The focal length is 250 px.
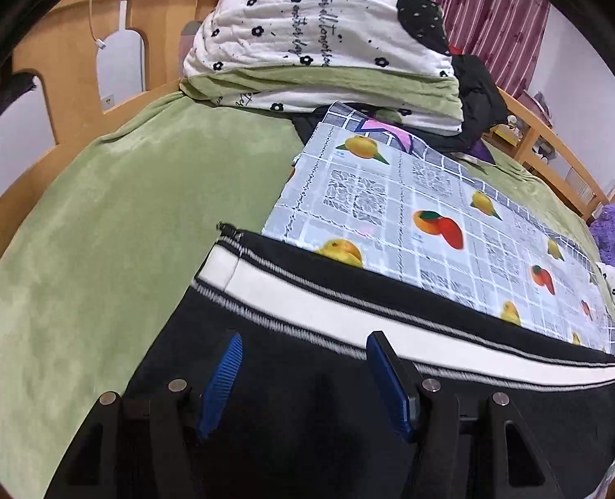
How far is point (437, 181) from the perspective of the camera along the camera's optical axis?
0.38 m

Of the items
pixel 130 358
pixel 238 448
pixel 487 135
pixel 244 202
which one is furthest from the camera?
pixel 487 135

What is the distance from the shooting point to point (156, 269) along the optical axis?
19.7 centimetres

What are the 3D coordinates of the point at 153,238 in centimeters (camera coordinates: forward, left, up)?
(21.8, 15.2, 1.3)

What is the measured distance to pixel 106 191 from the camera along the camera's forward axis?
9.70 inches

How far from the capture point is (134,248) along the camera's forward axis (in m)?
0.21

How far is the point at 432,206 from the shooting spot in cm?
32.9

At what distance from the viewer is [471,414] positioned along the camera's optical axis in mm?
58

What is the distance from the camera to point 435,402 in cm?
6.2

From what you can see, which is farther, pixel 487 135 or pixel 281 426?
pixel 487 135

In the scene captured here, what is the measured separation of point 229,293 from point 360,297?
10.0 centimetres

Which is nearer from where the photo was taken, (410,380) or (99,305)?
(410,380)

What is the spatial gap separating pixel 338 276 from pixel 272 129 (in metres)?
0.34

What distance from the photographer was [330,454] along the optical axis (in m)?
0.12

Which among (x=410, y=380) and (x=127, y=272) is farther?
(x=127, y=272)

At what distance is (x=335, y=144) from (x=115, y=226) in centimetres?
32.4

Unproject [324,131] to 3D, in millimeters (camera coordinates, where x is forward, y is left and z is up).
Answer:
(385, -28, 194)

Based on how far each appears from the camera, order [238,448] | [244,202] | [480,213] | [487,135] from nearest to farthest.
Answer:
[238,448], [244,202], [480,213], [487,135]

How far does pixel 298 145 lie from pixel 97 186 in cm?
31.3

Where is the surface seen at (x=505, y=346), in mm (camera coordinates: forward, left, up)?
(195, -213, -97)

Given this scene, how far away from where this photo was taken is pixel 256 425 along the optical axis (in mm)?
124

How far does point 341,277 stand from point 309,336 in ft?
0.19

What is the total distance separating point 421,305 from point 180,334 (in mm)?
193
